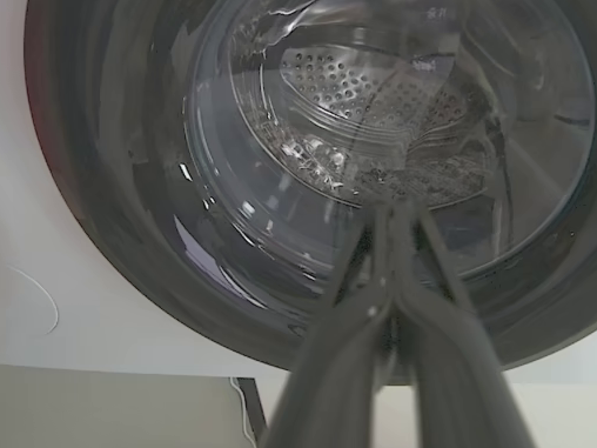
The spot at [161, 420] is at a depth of 1.207 metres.
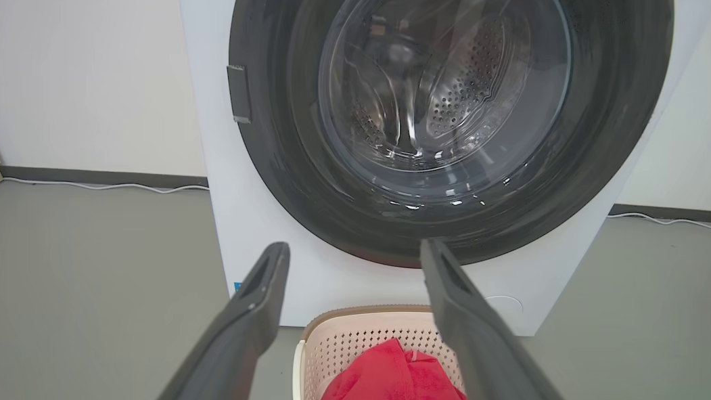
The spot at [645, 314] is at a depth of 0.781 metres.
